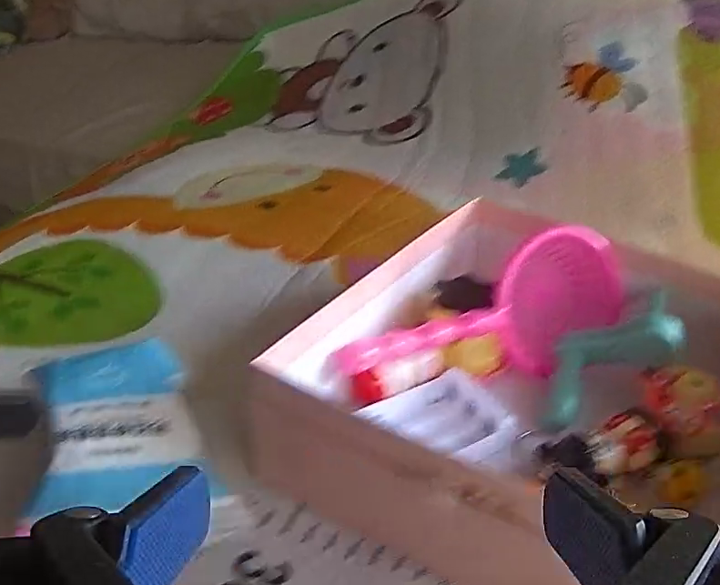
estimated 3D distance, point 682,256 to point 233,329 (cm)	32.0
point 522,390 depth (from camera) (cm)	33.9
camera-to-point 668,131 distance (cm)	49.9
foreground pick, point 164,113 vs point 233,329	point 233,329
